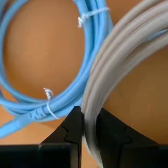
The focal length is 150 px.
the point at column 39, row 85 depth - 150 millimetres
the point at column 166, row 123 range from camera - 139 millimetres
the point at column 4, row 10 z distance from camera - 133 millimetres
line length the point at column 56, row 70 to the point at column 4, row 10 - 73 millimetres
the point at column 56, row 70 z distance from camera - 144 millimetres
